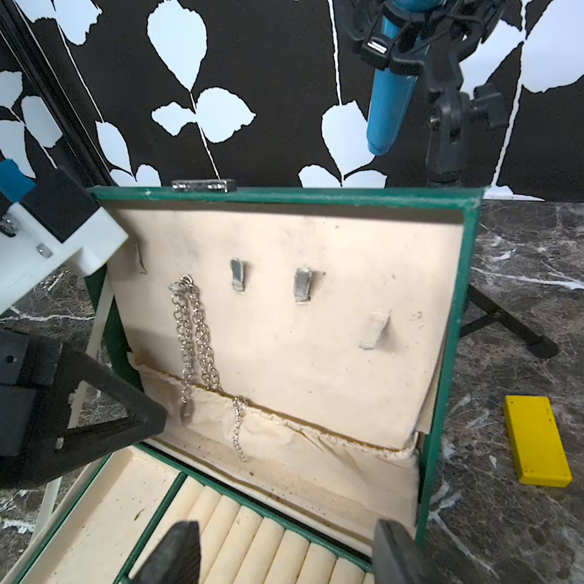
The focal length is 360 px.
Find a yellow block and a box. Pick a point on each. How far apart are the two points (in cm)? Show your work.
Yellow block: pixel (540, 458), depth ≈ 24.5 cm
Box: pixel (334, 361), depth ≈ 18.6 cm
Gap in the image plane ≈ 16.4 cm
Depth gap = 24.5 - 18.6 = 5.9 cm
Straight-line distance = √(gap in the image plane² + depth gap²) = √(16.4² + 5.9²) = 17.4 cm
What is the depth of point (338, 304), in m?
0.172
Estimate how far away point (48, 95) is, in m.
0.630
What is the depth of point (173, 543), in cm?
8.2
